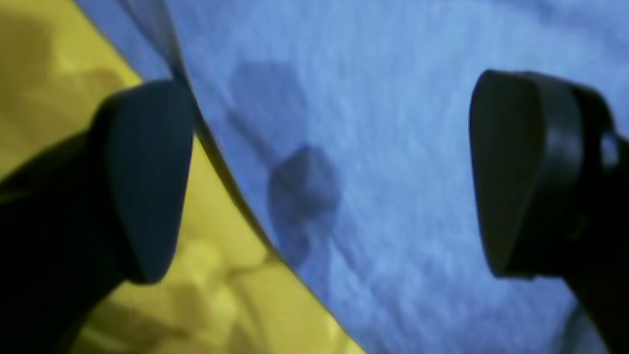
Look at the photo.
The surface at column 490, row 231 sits 0.089 meters from the camera.
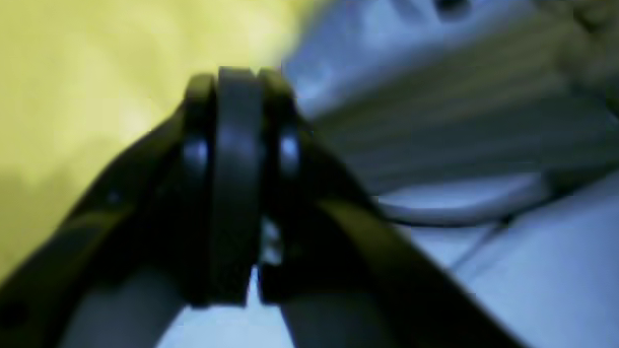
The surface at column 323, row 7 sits 0.301 meters from the camera.
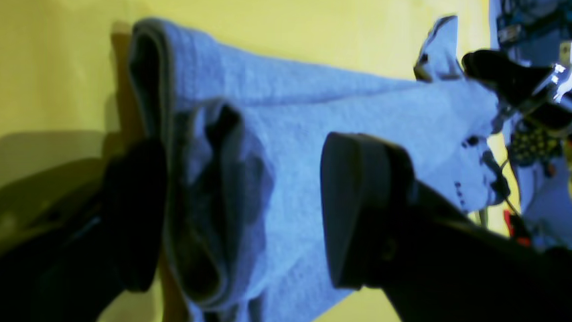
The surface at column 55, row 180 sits 0.117 meters from the camera.
